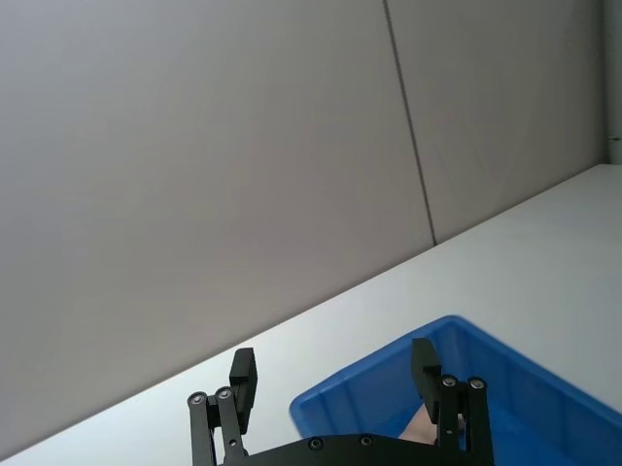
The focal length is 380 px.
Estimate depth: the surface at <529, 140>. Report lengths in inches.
26.9 inches.
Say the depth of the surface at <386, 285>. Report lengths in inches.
It's 22.8 inches away.
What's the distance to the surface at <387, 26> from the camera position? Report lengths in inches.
Estimated at 21.0 inches.
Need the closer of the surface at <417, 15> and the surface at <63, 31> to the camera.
The surface at <63, 31> is closer to the camera.
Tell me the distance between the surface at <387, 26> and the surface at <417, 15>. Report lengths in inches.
About 2.1 inches apart.
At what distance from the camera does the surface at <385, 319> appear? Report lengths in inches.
19.8 inches or so.
